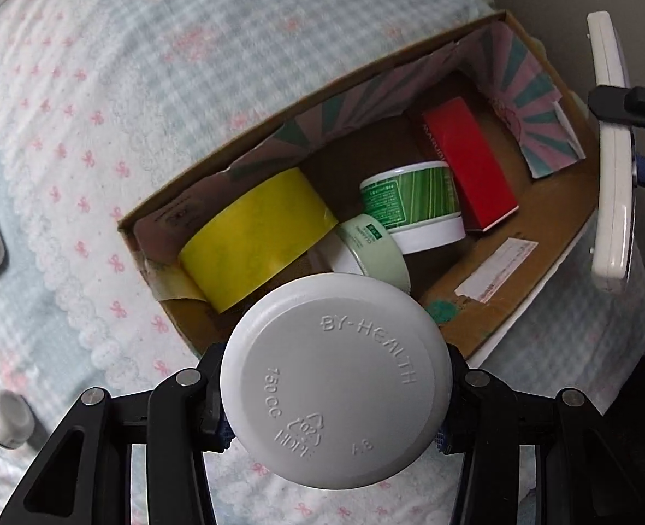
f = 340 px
Relative to the camera, the spot at (157,299) sits at a depth of 154mm.
Between the spot at (110,305) and the spot at (153,483), the one lying at greater depth is the spot at (110,305).
In the real scene, the spot at (375,107) and the spot at (575,63) are separated by 473mm, point to point.
Of the spot at (177,345) and the spot at (575,63), the shallower in depth is the spot at (177,345).
The extra depth of the spot at (375,107) over the spot at (463,430) is 158mm.
Measured point to point, the spot at (463,430) and the spot at (153,483) are 68mm apart.
